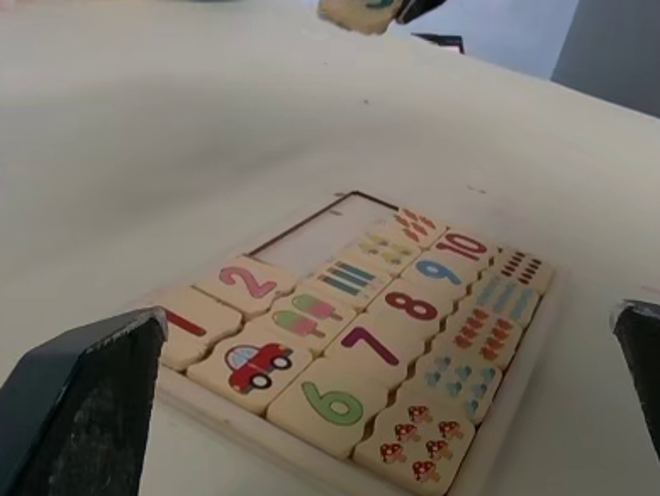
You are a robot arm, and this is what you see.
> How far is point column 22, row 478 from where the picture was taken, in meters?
about 0.058m
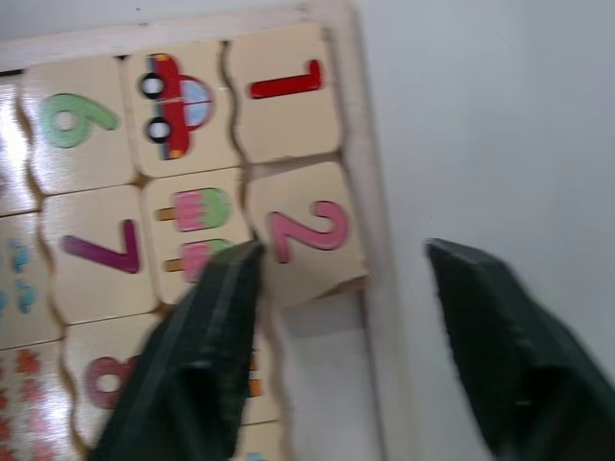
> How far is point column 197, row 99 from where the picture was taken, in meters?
about 0.103m
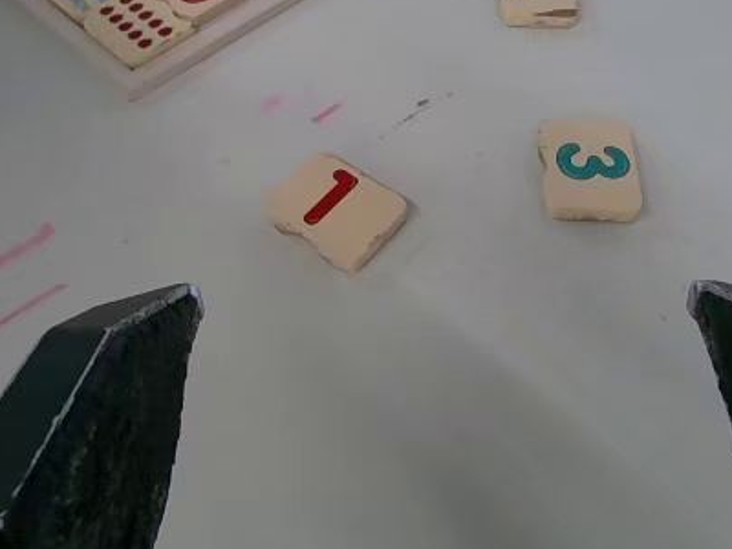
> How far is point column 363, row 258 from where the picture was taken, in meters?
about 0.197m
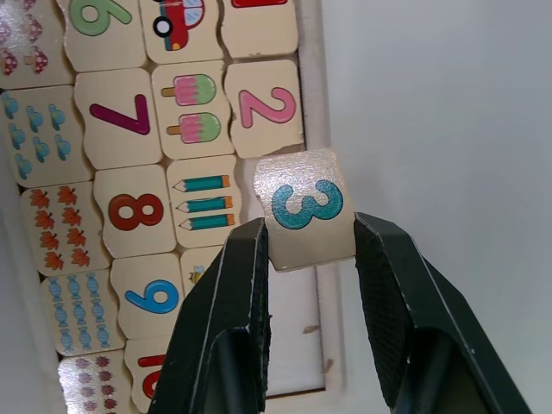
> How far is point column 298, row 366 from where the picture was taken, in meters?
about 0.157m
